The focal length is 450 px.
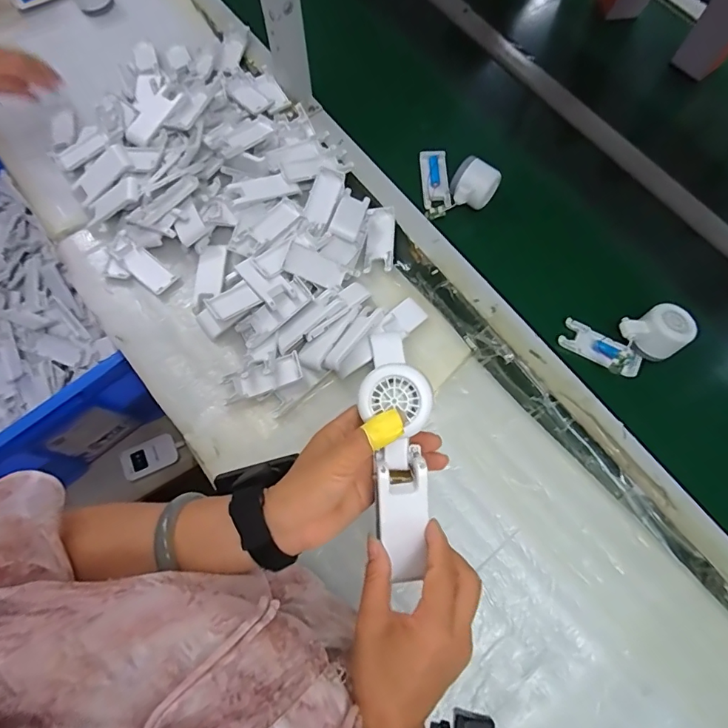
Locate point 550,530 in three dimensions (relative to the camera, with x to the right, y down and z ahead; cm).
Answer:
(21.6, 19.3, 52.7)

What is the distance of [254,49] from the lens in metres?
0.76

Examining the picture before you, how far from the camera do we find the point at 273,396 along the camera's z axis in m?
0.56

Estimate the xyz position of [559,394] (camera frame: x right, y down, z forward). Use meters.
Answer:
(0.251, 0.039, 0.582)

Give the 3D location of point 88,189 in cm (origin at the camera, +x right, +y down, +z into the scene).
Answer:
(-38.8, -24.5, 63.9)

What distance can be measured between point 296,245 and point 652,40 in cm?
77.4

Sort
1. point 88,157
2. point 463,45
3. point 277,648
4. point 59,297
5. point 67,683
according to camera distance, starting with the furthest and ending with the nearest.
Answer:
point 463,45
point 59,297
point 88,157
point 277,648
point 67,683

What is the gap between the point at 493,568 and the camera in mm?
516

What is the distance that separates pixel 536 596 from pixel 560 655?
59 millimetres

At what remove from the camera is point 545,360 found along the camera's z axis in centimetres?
59.6

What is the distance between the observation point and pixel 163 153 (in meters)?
0.64

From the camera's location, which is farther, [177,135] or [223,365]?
[177,135]

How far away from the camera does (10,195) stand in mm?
817

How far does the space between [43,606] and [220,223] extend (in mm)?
518

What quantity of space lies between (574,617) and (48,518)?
1.668ft

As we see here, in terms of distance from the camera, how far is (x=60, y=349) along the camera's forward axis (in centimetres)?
77.7

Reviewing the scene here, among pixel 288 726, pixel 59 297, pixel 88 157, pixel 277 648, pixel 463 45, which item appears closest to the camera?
pixel 288 726

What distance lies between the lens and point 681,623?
49.2 centimetres

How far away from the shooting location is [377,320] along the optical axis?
0.57 metres

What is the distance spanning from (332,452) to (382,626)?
0.406ft

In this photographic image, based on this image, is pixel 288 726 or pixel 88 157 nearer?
pixel 288 726

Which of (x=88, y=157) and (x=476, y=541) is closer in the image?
(x=476, y=541)

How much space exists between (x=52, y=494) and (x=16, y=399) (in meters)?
0.58
